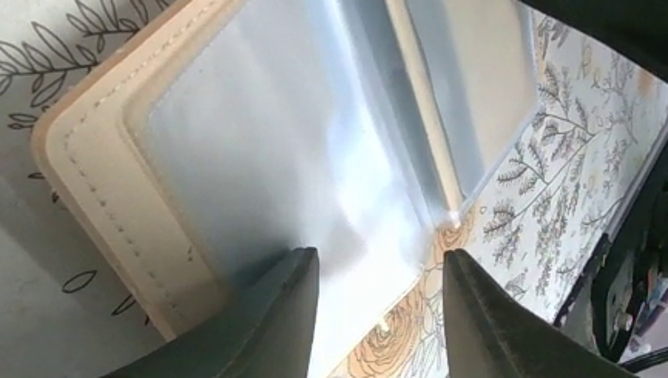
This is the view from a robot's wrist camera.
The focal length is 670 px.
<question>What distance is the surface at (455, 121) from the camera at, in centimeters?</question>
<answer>The surface at (455, 121) sits about 17.7cm away.</answer>
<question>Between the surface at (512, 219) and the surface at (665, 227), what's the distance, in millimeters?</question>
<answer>roughly 193mm</answer>
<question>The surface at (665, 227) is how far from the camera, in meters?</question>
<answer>Estimated at 0.390m.</answer>
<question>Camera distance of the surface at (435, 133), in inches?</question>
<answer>Somewhere near 6.8in.</answer>
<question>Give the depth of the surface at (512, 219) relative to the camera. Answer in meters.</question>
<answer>Close to 0.251m.</answer>
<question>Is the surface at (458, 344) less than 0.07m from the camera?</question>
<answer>No.</answer>
